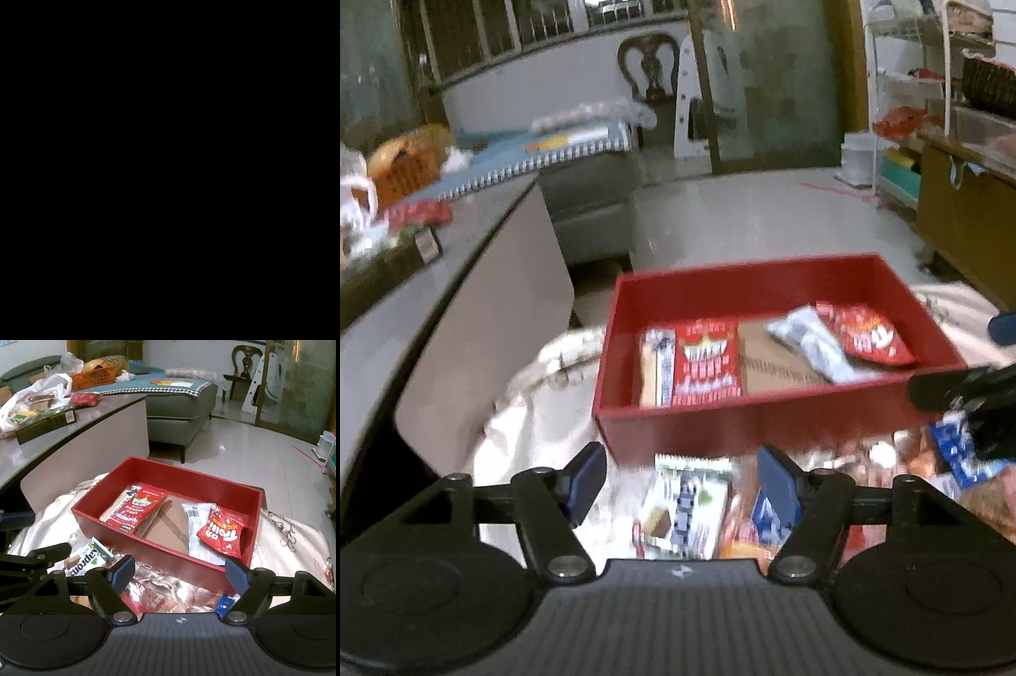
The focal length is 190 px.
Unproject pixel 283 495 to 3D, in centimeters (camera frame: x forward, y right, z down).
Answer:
(83.5, 57.1, -6.6)

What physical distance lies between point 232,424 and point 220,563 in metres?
1.594

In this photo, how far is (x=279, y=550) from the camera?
305 mm

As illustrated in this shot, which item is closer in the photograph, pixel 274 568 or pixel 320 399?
pixel 274 568

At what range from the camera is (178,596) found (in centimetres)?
25.7

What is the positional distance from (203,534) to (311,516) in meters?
0.759

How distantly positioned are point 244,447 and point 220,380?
493 millimetres

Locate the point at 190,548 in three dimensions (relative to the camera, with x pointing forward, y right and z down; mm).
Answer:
(297, 35, 63)

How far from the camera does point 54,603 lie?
5.5 cm

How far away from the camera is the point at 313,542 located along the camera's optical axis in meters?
0.312

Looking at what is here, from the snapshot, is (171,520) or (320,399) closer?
(171,520)

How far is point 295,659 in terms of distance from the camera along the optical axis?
2.9 centimetres

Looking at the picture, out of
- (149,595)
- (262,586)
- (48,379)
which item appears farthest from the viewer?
(48,379)

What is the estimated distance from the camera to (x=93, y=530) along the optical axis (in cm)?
29.8

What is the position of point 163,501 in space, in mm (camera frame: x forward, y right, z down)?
(383, -9, -13)

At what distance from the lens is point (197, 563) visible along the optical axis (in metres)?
0.226

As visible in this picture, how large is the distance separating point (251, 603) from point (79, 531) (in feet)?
1.146

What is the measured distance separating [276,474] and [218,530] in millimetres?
887

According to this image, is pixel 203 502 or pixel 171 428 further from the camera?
pixel 171 428

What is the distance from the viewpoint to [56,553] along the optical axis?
150 mm

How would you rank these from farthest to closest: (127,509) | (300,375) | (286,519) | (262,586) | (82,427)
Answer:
1. (300,375)
2. (82,427)
3. (286,519)
4. (127,509)
5. (262,586)

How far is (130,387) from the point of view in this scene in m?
0.797
